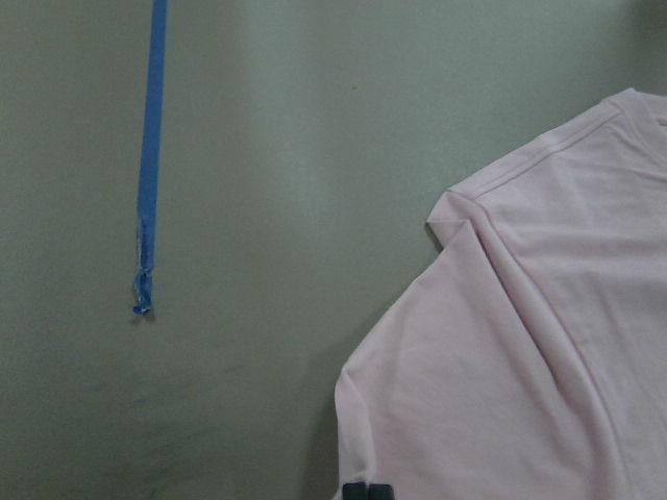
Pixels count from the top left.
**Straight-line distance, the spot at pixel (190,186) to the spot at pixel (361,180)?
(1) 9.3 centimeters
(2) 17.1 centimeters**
1

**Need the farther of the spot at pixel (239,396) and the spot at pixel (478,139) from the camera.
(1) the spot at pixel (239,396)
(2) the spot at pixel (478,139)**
2

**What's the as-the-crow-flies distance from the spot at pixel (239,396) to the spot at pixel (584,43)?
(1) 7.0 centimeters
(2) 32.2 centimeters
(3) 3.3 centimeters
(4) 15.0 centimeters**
2

